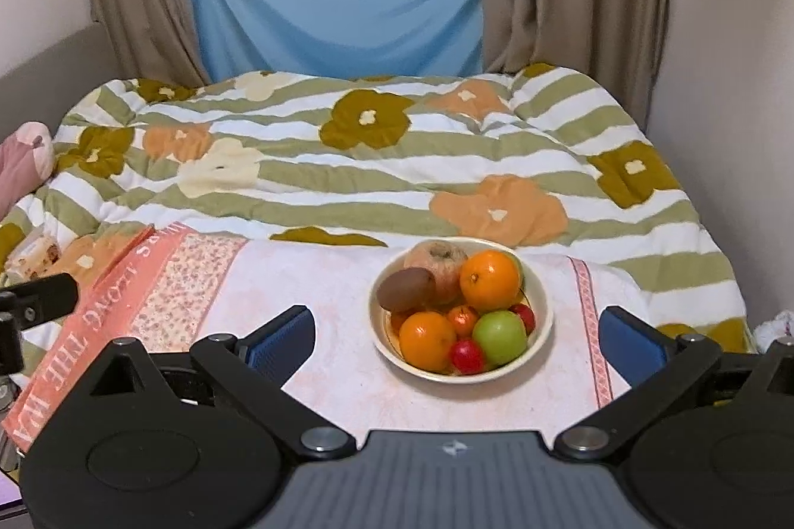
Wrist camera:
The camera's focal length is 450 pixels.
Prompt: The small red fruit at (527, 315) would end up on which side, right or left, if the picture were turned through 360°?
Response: right

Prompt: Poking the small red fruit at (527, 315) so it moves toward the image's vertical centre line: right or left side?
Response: right

